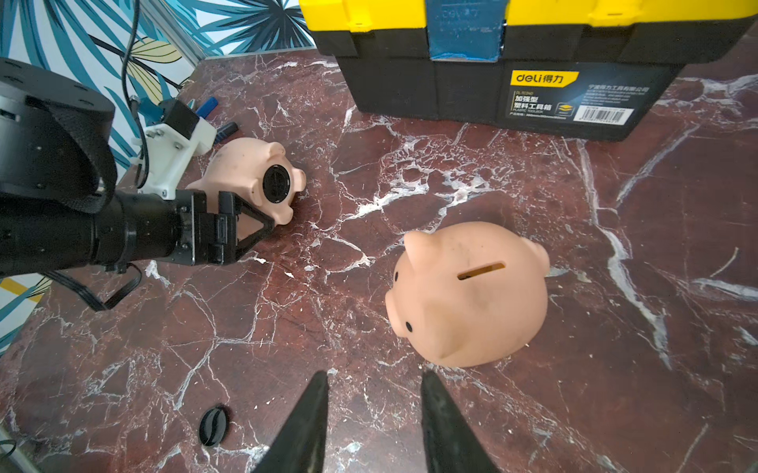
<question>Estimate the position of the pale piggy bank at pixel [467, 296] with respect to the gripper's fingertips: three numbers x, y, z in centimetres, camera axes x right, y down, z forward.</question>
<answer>6.1, -1.2, 7.9</answer>
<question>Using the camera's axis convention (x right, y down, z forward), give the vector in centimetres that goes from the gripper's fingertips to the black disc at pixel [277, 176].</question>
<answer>-11.6, -11.5, 22.9</answer>
